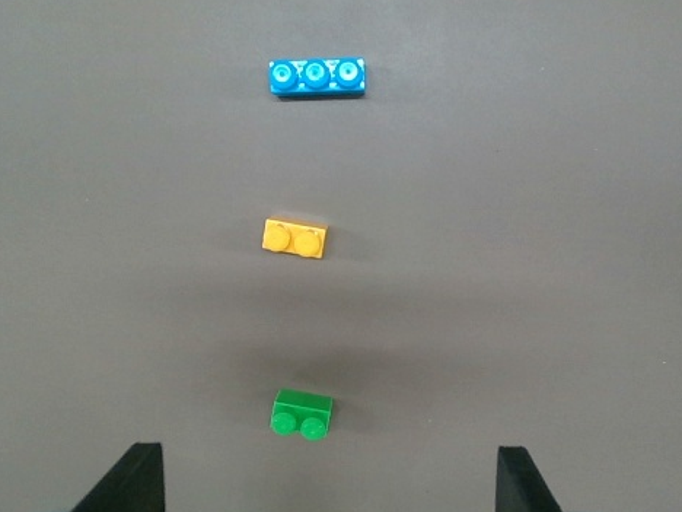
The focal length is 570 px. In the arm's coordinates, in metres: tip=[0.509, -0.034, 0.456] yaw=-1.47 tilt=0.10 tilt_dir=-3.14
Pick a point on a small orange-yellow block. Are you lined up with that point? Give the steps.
Small orange-yellow block: pixel (284, 237)
Spot straight below the gripper: (363, 220)
Error right in the picture ≈ -0.079 m
Error up in the picture ≈ -0.009 m
Picture right, in the arm's axes = (cos(yaw), sin(yaw)) = (cos(-1.47), sin(-1.47)) = (0.101, -0.995)
Picture up, in the arm's axes = (-sin(yaw), cos(yaw)) = (0.995, 0.101)
Move = error right × picture right + error up × picture up = -0.079 × (0.101, -0.995) + (-0.009) × (0.995, 0.101) = (-0.017, 0.078) m
Target = tip + move = (0.509, -0.034) + (-0.017, 0.078) = (0.492, 0.044) m
Distance to move = √((-0.017)² + 0.078²) = 0.080 m
Lined up (within 0.02 m)? 0.080 ≥ 0.02, so no
